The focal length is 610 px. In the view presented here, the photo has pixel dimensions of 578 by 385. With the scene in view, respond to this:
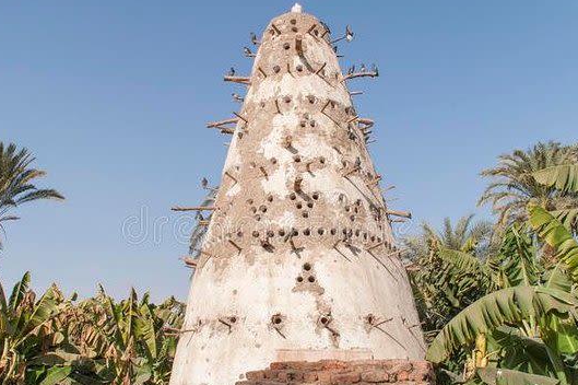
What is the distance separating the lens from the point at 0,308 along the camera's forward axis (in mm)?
17434

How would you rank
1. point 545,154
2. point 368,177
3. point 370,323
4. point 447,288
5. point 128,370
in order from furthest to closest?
point 545,154 > point 447,288 > point 128,370 > point 368,177 > point 370,323

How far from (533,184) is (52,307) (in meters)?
19.3

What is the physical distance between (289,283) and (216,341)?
181 centimetres

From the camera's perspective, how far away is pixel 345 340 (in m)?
11.4

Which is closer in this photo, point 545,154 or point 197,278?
point 197,278

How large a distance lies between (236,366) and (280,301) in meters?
1.47

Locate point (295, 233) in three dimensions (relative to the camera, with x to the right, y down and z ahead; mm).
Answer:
(131, 828, 12359)

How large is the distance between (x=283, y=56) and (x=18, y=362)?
1164cm

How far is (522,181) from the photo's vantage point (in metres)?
26.3

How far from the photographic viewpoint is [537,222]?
9.30m

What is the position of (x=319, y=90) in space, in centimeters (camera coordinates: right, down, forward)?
(70, -236, 1429)

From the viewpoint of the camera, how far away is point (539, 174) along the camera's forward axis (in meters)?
9.72

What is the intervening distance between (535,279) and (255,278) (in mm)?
5845

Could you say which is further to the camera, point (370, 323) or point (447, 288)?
point (447, 288)

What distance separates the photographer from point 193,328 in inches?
495

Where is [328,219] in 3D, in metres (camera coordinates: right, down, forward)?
(0.80, 0.55, 12.56)

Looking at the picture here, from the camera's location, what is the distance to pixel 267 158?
13.5m

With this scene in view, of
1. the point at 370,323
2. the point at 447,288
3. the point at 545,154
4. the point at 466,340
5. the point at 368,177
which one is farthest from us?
the point at 545,154

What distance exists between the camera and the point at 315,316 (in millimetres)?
11471

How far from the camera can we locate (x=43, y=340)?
1876 centimetres

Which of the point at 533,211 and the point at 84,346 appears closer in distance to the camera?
the point at 533,211

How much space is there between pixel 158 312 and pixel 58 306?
343 centimetres
